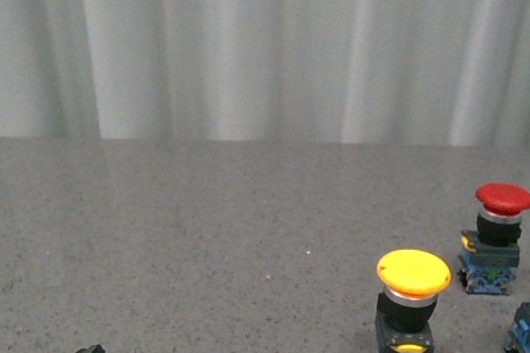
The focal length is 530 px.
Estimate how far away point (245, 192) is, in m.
0.541
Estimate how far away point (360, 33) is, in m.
0.619
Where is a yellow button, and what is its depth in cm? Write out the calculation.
Position in the image: (414, 273)
Endpoints: (377, 273), (450, 273)
Size in the image = 450 - 377 = 73 px
Actual size ≈ 3.8 cm
Distance = focal length · actual size / size in the image = 530 · 3.8 / 73 = 27.6 cm
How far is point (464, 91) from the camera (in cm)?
65.5
